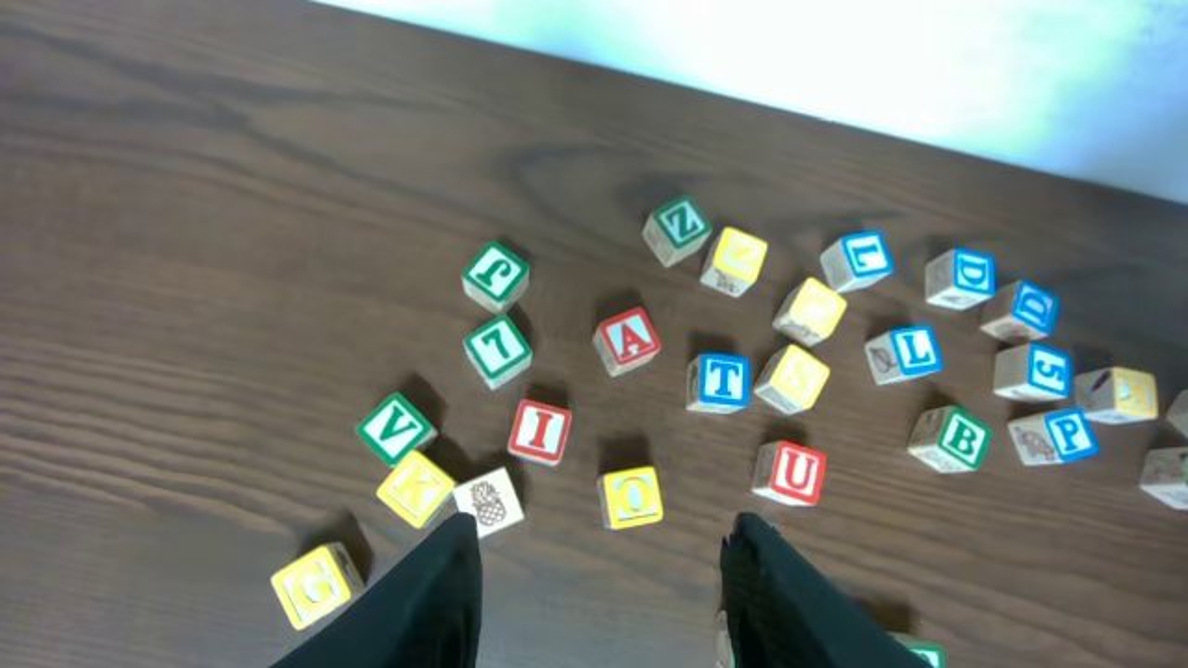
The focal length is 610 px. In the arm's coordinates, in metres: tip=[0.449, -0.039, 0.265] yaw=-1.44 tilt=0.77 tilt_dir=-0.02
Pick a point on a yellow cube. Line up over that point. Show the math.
Yellow cube: at (414, 490)
Where the gripper would land: (524, 530)
Error right in the picture ≈ -0.060 m
Error up in the picture ≈ 0.020 m
Picture right, in the arm's axes = (cos(yaw), sin(yaw)) = (cos(-1.44), sin(-1.44)) = (0.130, -0.991)
Picture up, in the arm's axes = (-sin(yaw), cos(yaw)) = (0.991, 0.130)
Move = error right × picture right + error up × picture up = -0.060 × (0.130, -0.991) + 0.020 × (0.991, 0.130) = (0.012, 0.062) m
Target = tip + move = (0.449, -0.039) + (0.012, 0.062) = (0.461, 0.023) m
Distance to move = √(0.012² + 0.062²) = 0.063 m
Lined up already (within 0.02 m)? 0.063 ≥ 0.02, so no
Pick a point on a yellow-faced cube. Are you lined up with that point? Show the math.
Yellow-faced cube: at (732, 268)
Where the gripper would land: (524, 530)
Error right in the picture ≈ 0.121 m
Error up in the picture ≈ 0.160 m
Picture right, in the arm's axes = (cos(yaw), sin(yaw)) = (cos(-1.44), sin(-1.44)) = (0.130, -0.991)
Picture up, in the arm's axes = (-sin(yaw), cos(yaw)) = (0.991, 0.130)
Move = error right × picture right + error up × picture up = 0.121 × (0.130, -0.991) + 0.160 × (0.991, 0.130) = (0.174, -0.099) m
Target = tip + move = (0.449, -0.039) + (0.174, -0.099) = (0.623, -0.138) m
Distance to move = √(0.174² + (-0.099)²) = 0.200 m
Lined up (within 0.02 m)? 0.200 ≥ 0.02, so no
